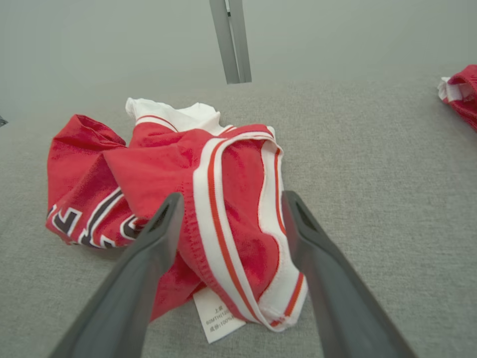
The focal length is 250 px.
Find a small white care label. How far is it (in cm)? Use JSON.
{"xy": [220, 323], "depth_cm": 15.7}
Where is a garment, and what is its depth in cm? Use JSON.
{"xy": [191, 156], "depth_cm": 16.5}
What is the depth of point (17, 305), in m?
0.20
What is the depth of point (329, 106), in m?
0.30
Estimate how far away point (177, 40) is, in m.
0.67
